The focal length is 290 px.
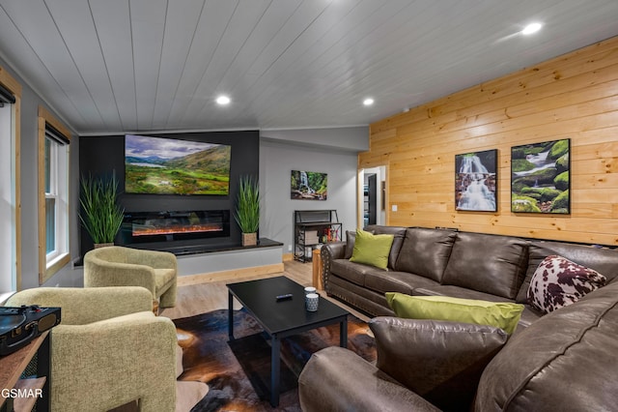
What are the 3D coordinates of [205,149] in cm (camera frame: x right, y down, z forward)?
(-161, -88, 456)

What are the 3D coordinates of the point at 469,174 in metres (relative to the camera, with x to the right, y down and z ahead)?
(2.17, -0.42, 3.96)

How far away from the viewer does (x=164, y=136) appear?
431 centimetres

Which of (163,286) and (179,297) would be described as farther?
(179,297)

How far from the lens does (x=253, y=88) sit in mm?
2990

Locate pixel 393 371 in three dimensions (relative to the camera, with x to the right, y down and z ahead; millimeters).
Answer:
(293, 574, 1019)

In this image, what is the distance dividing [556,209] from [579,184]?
315 mm

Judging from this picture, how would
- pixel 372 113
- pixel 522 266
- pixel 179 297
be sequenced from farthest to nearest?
pixel 372 113 > pixel 179 297 > pixel 522 266

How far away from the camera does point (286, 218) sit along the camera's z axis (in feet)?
19.2

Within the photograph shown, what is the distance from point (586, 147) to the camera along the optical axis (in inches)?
116

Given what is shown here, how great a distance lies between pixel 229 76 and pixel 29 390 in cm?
240

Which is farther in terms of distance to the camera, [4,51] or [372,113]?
[372,113]

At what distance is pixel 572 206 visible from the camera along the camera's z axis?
3.03 meters

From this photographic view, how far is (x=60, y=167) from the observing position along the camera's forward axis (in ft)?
11.0

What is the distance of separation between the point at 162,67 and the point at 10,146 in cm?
115

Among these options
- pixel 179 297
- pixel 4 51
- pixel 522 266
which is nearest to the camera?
pixel 4 51

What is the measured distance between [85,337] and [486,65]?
4.06m

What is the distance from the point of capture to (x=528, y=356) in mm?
633

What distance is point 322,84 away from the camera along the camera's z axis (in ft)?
10.2

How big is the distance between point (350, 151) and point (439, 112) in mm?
2224

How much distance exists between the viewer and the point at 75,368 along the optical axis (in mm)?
1297

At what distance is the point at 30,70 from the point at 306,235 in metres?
4.47
